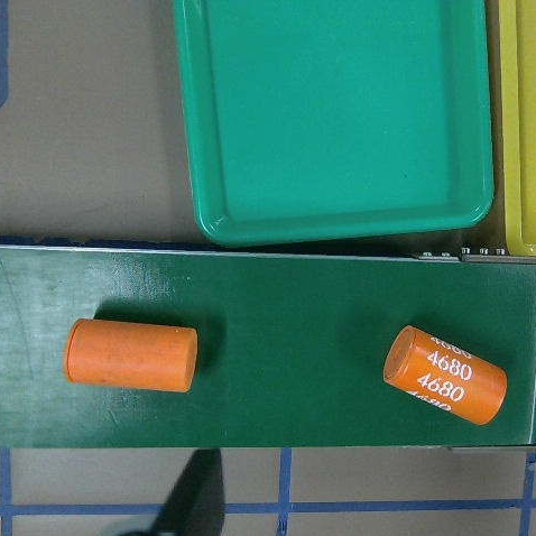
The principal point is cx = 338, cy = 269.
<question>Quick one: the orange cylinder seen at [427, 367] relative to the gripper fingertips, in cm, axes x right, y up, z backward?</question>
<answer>(5.4, -1.5, -22.4)</answer>
